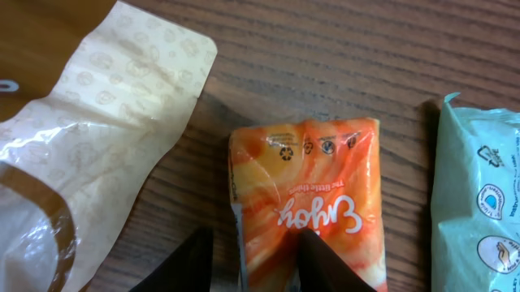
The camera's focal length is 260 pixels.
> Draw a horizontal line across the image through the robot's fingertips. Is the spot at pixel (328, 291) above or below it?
Below.
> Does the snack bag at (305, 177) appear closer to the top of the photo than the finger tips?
Yes.
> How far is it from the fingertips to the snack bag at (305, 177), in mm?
About 30 millimeters.
